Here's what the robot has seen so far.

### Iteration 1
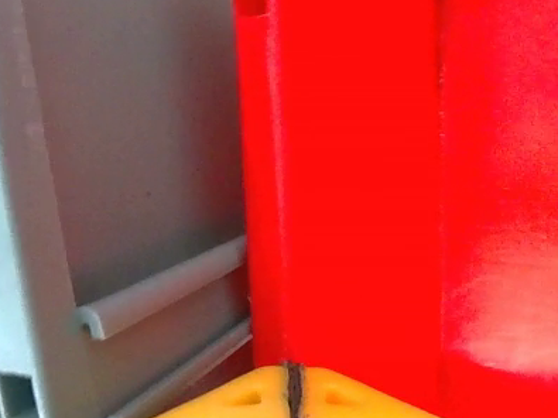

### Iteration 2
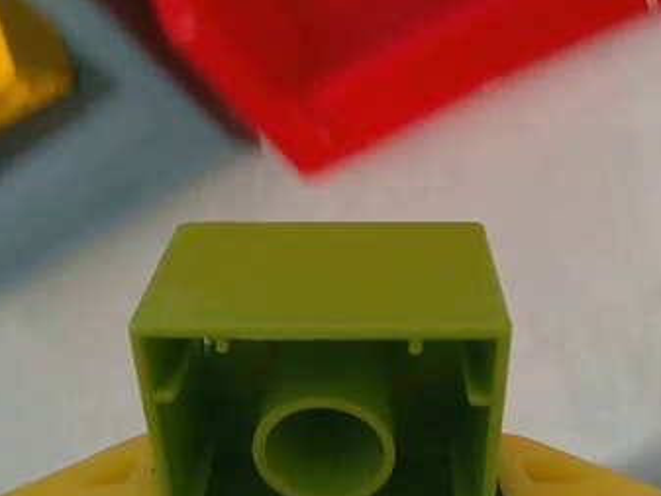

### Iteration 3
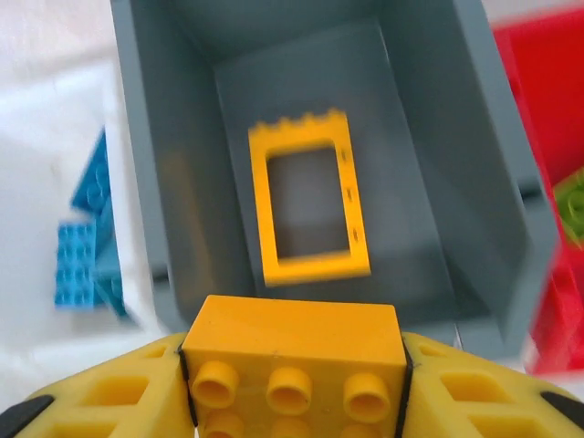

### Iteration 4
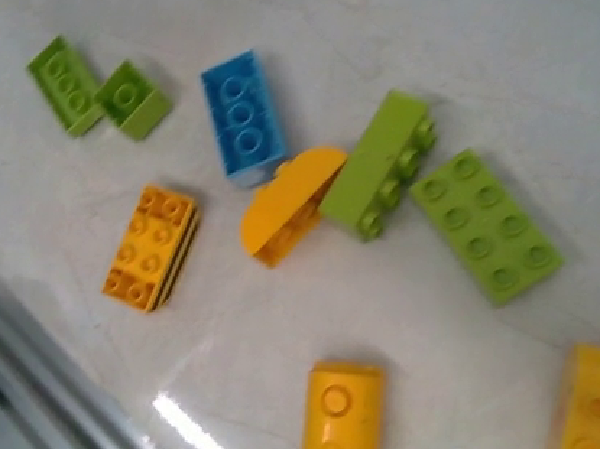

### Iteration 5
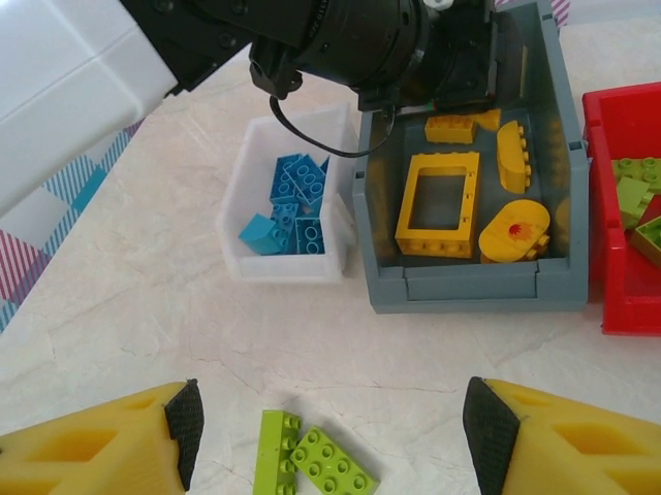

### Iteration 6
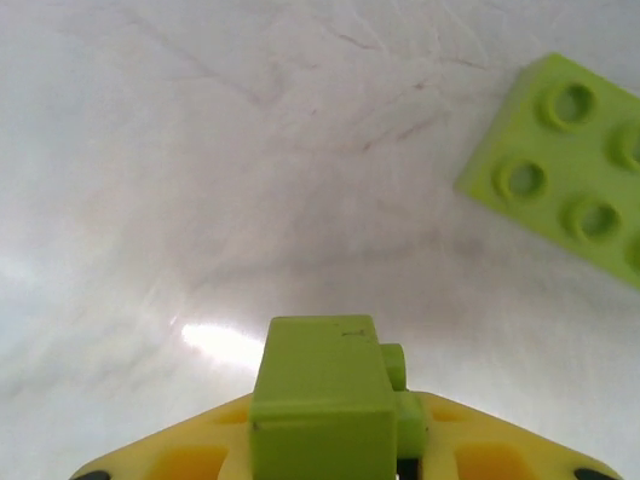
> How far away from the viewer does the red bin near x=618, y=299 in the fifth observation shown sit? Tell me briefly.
Depth: 262 mm.
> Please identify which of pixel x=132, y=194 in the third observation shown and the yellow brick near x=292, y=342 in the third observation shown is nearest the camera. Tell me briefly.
The yellow brick near x=292, y=342 in the third observation shown is nearer.
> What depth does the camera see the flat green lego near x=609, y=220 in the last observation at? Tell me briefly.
The depth is 93 mm.
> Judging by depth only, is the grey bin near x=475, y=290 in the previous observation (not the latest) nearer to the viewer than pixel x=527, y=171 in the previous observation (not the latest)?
yep
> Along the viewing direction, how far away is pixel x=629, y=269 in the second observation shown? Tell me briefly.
Around 227 mm.
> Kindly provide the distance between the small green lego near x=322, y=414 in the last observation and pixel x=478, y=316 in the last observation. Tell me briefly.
Approximately 71 mm.
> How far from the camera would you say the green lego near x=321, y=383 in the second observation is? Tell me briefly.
The camera is 70 mm from the green lego near x=321, y=383 in the second observation.
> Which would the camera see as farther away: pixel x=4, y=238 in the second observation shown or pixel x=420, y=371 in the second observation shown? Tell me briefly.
Pixel x=4, y=238 in the second observation shown is deeper.
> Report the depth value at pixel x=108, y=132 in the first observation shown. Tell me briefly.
I'd say 78 mm.
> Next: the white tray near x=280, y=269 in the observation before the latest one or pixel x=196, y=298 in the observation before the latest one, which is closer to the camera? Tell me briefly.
I'd say the white tray near x=280, y=269 in the observation before the latest one.
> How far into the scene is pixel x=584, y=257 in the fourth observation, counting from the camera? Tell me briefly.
Roughly 253 mm.
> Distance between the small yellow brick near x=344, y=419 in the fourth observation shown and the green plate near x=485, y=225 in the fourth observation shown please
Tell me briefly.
Around 100 mm, point to point.
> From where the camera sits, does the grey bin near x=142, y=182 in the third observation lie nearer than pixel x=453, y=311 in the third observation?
yep
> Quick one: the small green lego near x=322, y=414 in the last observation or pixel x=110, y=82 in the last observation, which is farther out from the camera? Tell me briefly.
Pixel x=110, y=82 in the last observation, I'd say.
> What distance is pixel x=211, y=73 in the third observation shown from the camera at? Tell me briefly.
Roughly 270 mm.
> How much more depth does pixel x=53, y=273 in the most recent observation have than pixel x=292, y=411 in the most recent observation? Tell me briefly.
I'd say 71 mm.
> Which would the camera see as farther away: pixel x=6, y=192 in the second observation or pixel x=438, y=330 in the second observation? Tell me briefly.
Pixel x=6, y=192 in the second observation is further.
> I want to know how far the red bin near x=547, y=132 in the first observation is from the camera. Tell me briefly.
I'd estimate 134 mm.
